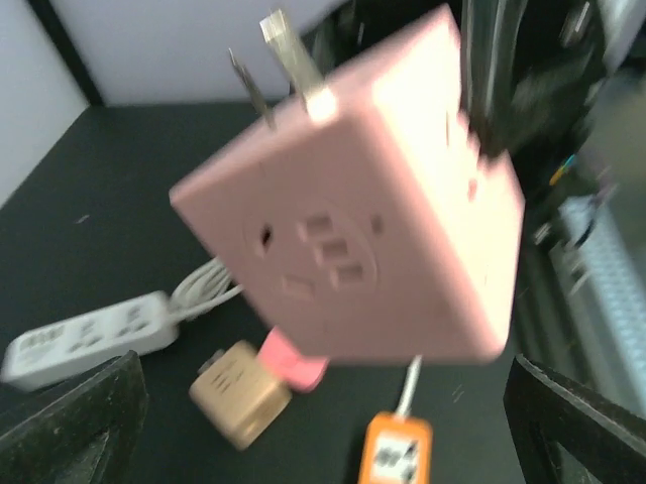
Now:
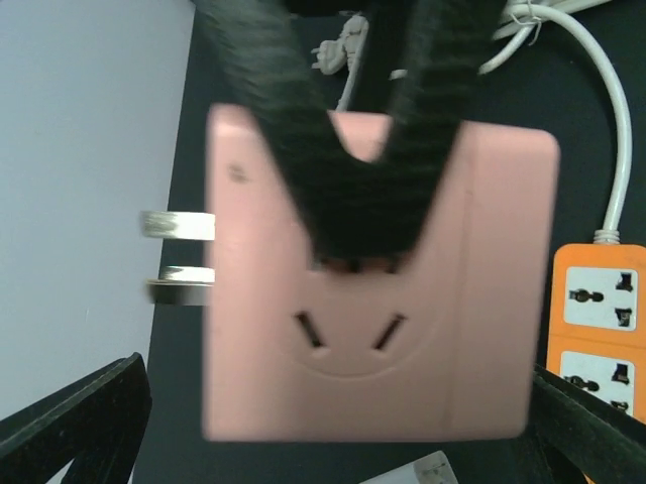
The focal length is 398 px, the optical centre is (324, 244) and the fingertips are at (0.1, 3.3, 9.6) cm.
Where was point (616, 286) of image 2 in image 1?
[408, 449]
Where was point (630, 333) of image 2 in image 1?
out of view
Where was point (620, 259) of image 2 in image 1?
[413, 428]
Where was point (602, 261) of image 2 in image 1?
[402, 428]
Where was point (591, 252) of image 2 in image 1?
[396, 420]
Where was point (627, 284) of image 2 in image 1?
[415, 448]
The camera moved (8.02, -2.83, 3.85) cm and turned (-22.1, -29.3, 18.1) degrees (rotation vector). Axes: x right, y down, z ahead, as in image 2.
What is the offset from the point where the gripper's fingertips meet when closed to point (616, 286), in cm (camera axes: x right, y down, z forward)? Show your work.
In image 1: (408, 449)
Lens distortion: small
With the camera's turn undone = (408, 449) rotated by (22.1, 29.3, -18.1) degrees = (697, 235)
Shift in x = 697 - 616 = 81 px
Pixels from centre = 697 - 324 = 373 px
Depth = (focal length * move right - pixels from centre * move ahead) / shift = (398 * 8.02 - 373 * 3.85) / 81 = (3191.96 - 1436.05) / 81 = 1755.91 / 81 = 21.7 cm
Right of the camera ~ 16.2 cm
Down from the camera ~ 2.3 cm
From the fingertips = (right, down, depth) - fingertips = (16.2, 2.3, 21.7) - (0.1, 3.3, 9.6) = (16.1, -1.0, 12.1) cm
Would closing now pinch that exact spot? no
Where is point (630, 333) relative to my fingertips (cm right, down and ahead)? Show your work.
In image 1: out of view, so can't triangulate
Depth by eye ~ 21.0 cm
Right of the camera ~ 16.4 cm
Down from the camera ~ 4.8 cm
From the fingertips = (right, down, depth) - fingertips = (16.4, 4.8, 21.0) - (0.1, 3.3, 9.6) = (16.3, 1.5, 11.4) cm
Would closing now pinch that exact spot? no
